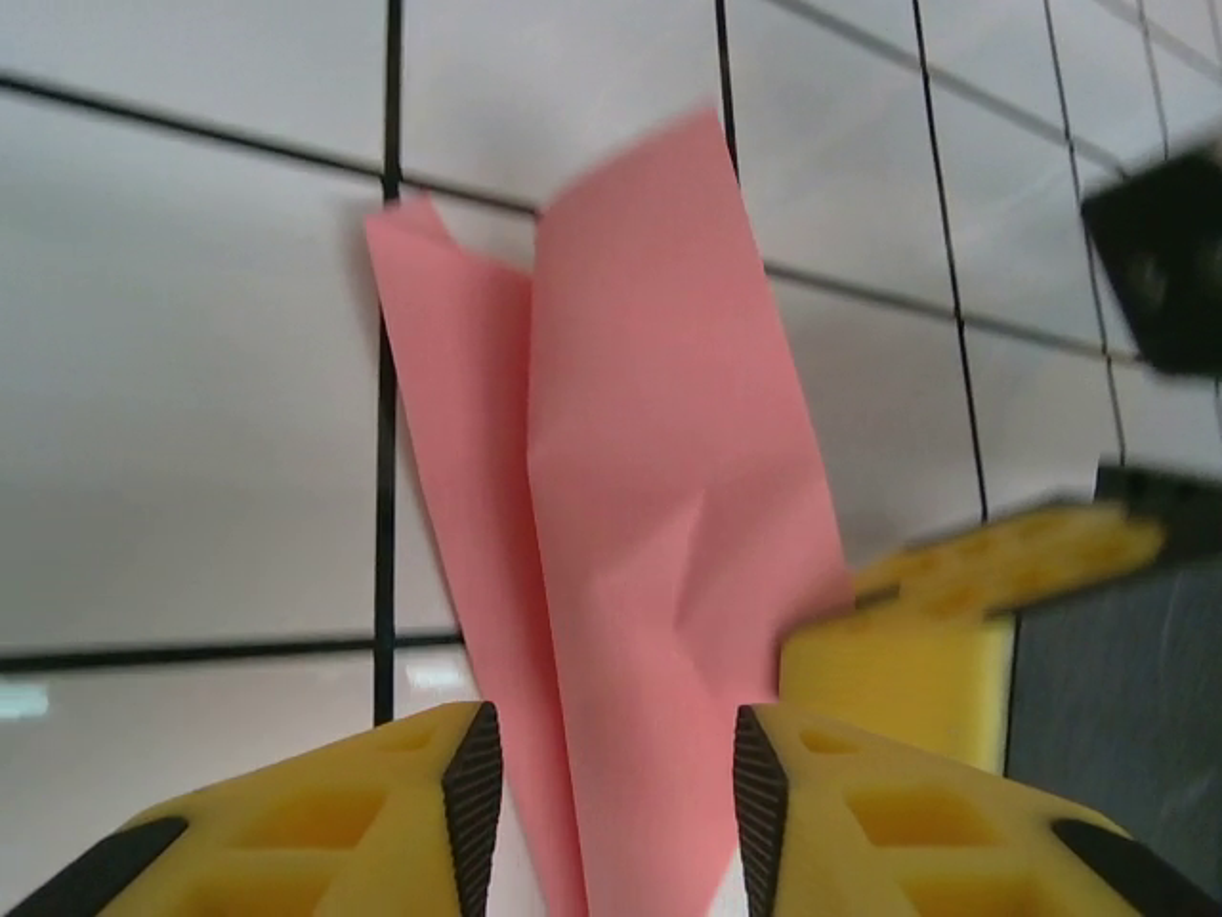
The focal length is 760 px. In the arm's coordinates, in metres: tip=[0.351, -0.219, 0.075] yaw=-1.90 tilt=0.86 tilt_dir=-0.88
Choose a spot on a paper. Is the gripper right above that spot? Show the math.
Paper: pixel (634, 371)
Where the gripper would land: (436, 704)
Gap right in the image ≈ 0.019 m
Gap up in the image ≈ 0.061 m
Image right, in the arm's axes = (cos(yaw), sin(yaw)) = (cos(-1.90), sin(-1.90)) = (-0.323, -0.946)
Image up, in the arm's axes = (-sin(yaw), cos(yaw)) = (0.946, -0.323)
Move = gap right × image right + gap up × image up = 0.019 × (-0.323, -0.946) + 0.061 × (0.946, -0.323) = (0.052, -0.038) m
New position = tip + move = (0.351, -0.219) + (0.052, -0.038) = (0.403, -0.257) m
Distance to move = √(0.052² + (-0.038)²) = 0.064 m
Lined up (within 0.02 m)? 0.064 ≥ 0.02, so no
